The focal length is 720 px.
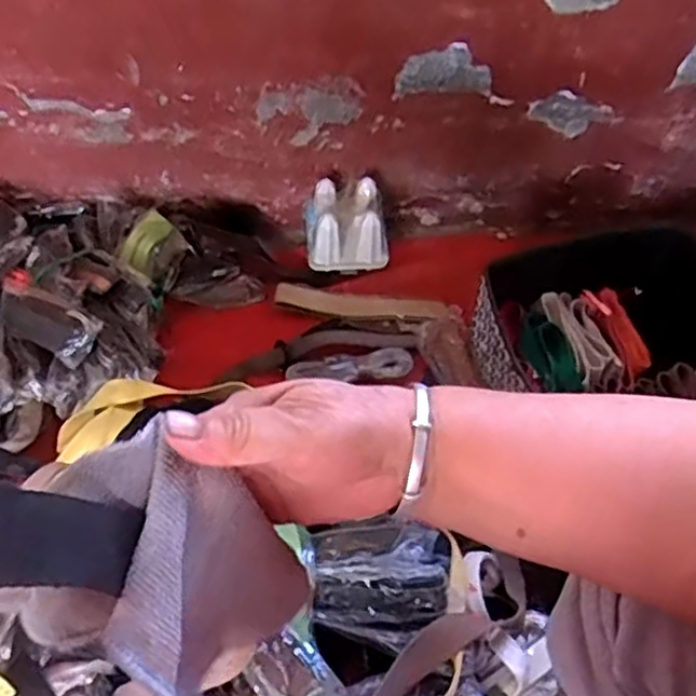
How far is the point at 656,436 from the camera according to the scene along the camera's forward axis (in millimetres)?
317

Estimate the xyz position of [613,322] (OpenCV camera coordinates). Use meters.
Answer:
(0.364, -0.035, 0.981)

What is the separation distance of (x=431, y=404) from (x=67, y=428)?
65.9 cm

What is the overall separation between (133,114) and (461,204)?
53.1 cm

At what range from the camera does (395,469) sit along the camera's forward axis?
12.57 inches

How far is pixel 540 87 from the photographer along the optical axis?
40.96 inches

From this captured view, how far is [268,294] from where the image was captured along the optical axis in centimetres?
111.0

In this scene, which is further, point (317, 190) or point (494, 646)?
point (317, 190)

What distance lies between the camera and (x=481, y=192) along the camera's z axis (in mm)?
1175

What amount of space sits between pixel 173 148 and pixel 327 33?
0.920ft

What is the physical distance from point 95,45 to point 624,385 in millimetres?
816

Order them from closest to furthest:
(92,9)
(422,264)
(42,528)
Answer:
(42,528) < (92,9) < (422,264)

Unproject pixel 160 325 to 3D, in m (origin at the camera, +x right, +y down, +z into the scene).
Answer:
(-0.276, -0.033, 1.054)

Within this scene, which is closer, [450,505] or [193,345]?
[450,505]

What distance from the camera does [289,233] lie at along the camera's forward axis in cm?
118.9

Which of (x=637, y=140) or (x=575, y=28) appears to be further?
(x=637, y=140)

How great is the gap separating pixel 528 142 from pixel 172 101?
53.5 cm

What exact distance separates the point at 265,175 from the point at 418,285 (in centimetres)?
29.4

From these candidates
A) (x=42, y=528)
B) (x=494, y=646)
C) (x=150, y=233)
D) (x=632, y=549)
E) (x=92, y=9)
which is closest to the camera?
(x=42, y=528)

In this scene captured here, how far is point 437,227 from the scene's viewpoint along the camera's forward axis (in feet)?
4.014

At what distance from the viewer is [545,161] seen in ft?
3.725

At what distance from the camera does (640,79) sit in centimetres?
104.2

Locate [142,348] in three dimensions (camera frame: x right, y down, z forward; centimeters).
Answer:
(-26.4, 0.0, 92.3)
